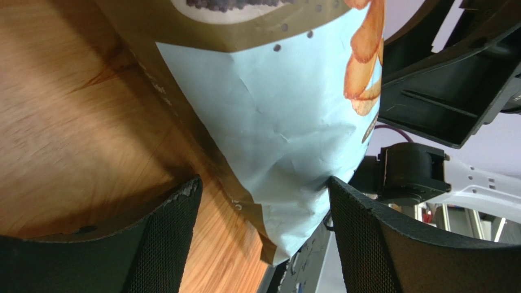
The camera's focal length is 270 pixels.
Q: how far away is the bag located at 261,66 from the camera in this shot
Tell me briefly.
A: Approximately 0.083 m.
